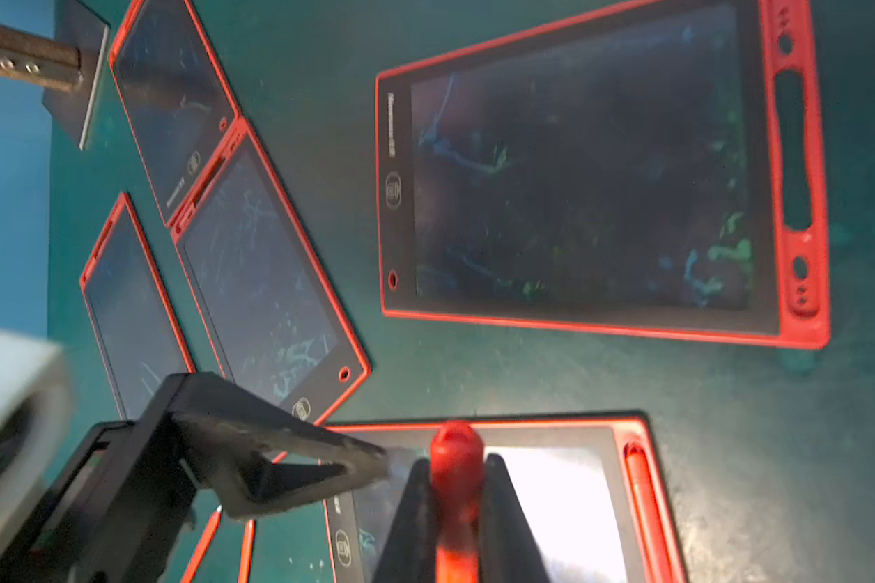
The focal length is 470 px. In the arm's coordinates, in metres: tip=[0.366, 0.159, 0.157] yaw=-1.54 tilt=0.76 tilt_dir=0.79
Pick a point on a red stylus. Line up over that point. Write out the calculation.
Red stylus: pixel (455, 528)
Spot straight below the gripper: (471, 500)
Gap right in the picture: about 0.000 m
Gap up in the picture: about -0.003 m
Picture right, in the arm's axes = (cos(yaw), sin(yaw)) = (cos(-1.54), sin(-1.54)) = (0.031, -1.000)
Picture up, in the arm's axes = (-sin(yaw), cos(yaw)) = (1.000, 0.031)
Move = gap right * picture right + gap up * picture up = 0.000 * (0.031, -1.000) + (-0.003) * (1.000, 0.031) = (-0.003, 0.000) m
New position = tip + move = (0.366, 0.159) + (-0.003, 0.000) = (0.363, 0.159) m
Length of the move = sqrt((-0.003)^2 + 0.000^2) = 0.003 m
Lined up to begin with (within 0.02 m)? 0.003 < 0.02, so yes
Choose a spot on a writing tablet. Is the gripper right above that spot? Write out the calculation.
Writing tablet: pixel (596, 173)
Spot straight below the gripper: (471, 500)
Gap right in the picture: about -0.014 m (measured in the arm's xy plane; from this camera angle, the point appears right of the landing spot)
Gap up in the picture: about 0.084 m
Picture right, in the arm's axes = (cos(yaw), sin(yaw)) = (cos(-1.54), sin(-1.54)) = (0.031, -1.000)
Picture up, in the arm's axes = (-sin(yaw), cos(yaw)) = (1.000, 0.031)
Move = gap right * picture right + gap up * picture up = -0.014 * (0.031, -1.000) + 0.084 * (1.000, 0.031) = (0.084, 0.017) m
New position = tip + move = (0.366, 0.159) + (0.084, 0.017) = (0.450, 0.176) m
Length of the move = sqrt(0.084^2 + 0.017^2) = 0.086 m
Lined up (within 0.02 m)? 0.086 >= 0.02, so no
